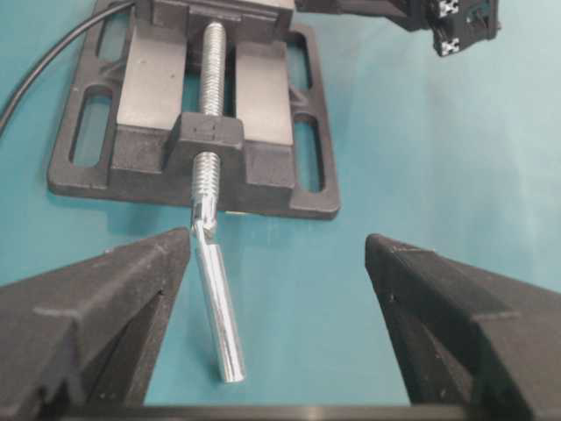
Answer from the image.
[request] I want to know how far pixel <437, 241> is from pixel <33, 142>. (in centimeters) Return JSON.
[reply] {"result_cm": 24.7}
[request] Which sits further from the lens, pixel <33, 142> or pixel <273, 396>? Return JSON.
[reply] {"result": "pixel <33, 142>"}
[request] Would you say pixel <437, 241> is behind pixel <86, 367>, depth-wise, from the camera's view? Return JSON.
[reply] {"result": true}
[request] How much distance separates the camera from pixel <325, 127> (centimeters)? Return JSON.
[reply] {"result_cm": 37.6}
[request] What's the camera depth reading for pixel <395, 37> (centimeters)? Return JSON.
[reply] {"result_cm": 47.6}
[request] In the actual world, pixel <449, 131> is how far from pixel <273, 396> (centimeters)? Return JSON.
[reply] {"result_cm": 24.8}
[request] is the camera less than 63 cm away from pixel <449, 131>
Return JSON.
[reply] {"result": true}
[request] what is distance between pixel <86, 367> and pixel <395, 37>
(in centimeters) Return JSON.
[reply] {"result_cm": 44.2}
